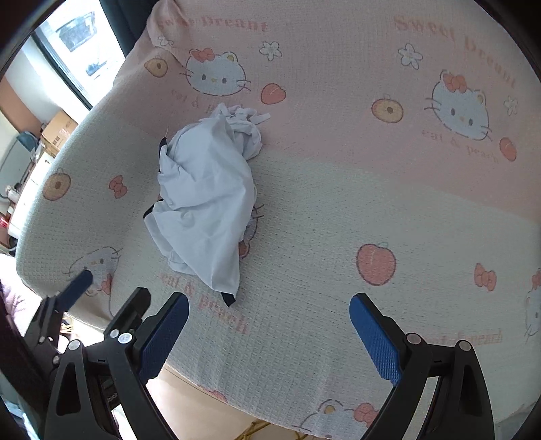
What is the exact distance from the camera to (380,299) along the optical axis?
0.725 ft

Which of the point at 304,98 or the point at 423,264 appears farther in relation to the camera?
the point at 304,98

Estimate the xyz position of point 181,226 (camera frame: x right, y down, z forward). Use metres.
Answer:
(-0.130, -0.013, 0.285)

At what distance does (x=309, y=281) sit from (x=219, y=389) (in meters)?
0.190

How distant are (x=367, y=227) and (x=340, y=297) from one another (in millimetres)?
100

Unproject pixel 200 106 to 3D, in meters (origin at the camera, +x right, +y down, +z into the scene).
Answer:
(-0.187, -0.340, 0.454)

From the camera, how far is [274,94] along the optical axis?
430 millimetres

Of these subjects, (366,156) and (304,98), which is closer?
(366,156)

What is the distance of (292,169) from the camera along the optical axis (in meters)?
0.333

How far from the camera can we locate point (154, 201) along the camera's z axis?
15.48 inches

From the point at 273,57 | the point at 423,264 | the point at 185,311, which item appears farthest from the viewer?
the point at 273,57

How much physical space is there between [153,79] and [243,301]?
498mm

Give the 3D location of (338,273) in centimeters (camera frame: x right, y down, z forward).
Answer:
(8.4, 4.8, 24.9)

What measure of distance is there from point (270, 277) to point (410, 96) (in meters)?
0.446

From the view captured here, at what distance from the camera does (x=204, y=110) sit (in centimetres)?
46.2

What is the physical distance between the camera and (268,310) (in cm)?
24.9

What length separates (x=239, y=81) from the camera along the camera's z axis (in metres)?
0.431

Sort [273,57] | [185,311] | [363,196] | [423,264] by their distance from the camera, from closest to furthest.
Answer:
[185,311] < [423,264] < [363,196] < [273,57]

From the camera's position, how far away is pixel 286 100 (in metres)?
0.421

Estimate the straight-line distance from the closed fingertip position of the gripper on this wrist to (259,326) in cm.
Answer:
13.8

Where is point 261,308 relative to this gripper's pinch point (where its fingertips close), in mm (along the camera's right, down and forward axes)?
(-13, 56, 123)

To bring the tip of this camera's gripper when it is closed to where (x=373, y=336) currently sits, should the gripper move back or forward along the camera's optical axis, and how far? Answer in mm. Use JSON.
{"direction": "back", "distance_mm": 49}

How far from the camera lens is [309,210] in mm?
294

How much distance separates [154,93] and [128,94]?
6.9 cm

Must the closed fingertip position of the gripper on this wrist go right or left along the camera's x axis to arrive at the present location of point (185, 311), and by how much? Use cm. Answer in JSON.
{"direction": "left", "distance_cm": 4.8}

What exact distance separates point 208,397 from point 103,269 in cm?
32.3
